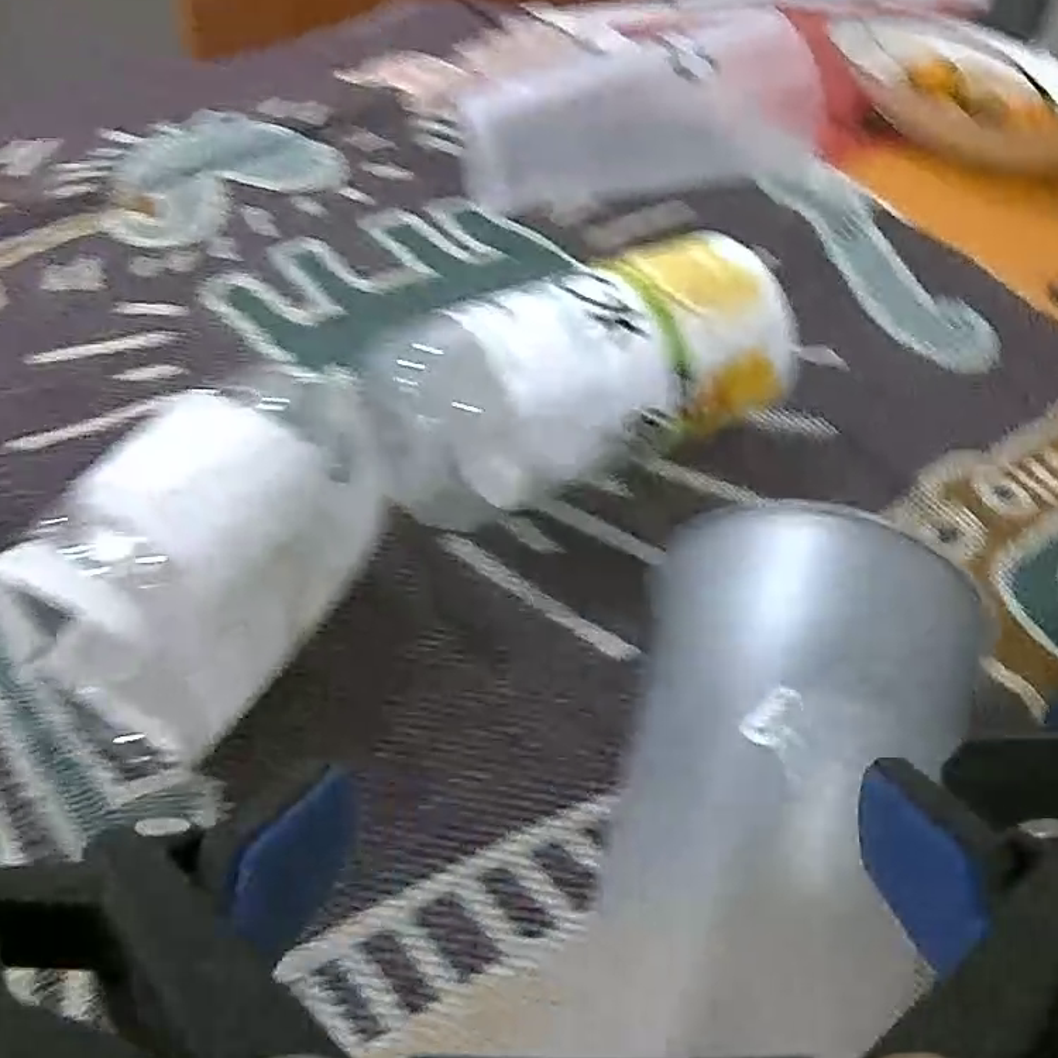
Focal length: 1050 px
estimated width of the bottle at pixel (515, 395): 5.8 cm
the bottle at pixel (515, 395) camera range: 28.6 cm
